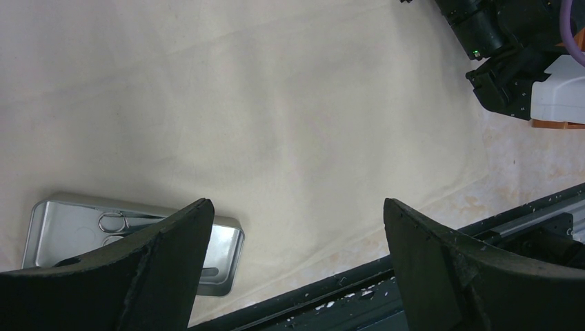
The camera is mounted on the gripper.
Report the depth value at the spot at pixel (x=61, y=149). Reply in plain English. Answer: The spot at pixel (x=61, y=149) sits 28.8 centimeters from the camera.
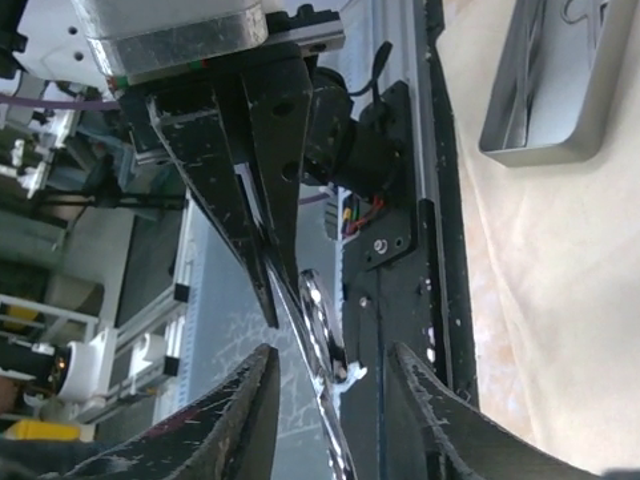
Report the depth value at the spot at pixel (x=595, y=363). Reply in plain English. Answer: The spot at pixel (x=595, y=363) sits 33.3 centimeters from the camera.
